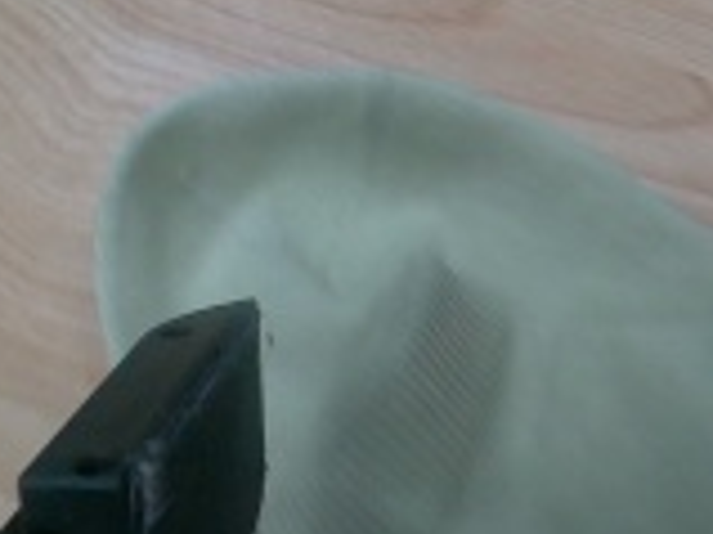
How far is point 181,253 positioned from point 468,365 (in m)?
0.050

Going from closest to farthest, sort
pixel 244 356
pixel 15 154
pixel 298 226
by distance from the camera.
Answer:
pixel 244 356, pixel 298 226, pixel 15 154

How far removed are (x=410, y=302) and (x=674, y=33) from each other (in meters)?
0.076

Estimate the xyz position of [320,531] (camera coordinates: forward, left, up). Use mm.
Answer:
(124, 4, -34)

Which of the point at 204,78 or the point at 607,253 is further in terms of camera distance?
the point at 204,78

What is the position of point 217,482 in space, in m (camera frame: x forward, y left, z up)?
(0.081, 0.011, -0.018)

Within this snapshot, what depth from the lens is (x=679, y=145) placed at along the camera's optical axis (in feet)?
0.496

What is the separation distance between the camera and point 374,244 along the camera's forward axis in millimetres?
128

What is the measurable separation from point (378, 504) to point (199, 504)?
0.154 feet

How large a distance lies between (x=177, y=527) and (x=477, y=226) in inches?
2.58

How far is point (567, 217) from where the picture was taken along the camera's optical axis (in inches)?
4.86

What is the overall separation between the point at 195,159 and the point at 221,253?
0.063 ft

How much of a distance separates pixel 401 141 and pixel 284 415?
0.129ft

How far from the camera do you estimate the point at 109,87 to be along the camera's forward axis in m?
0.171

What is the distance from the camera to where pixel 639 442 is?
0.109 metres

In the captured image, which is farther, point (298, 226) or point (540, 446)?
point (298, 226)

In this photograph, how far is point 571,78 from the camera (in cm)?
16.0

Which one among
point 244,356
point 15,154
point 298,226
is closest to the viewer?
point 244,356

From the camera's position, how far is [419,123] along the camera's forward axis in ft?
0.431

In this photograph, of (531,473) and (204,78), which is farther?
(204,78)

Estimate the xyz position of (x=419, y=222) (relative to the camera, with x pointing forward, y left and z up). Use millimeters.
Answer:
(127, -8, 6)

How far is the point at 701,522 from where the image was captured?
0.111 metres

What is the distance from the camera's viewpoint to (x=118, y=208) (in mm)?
155
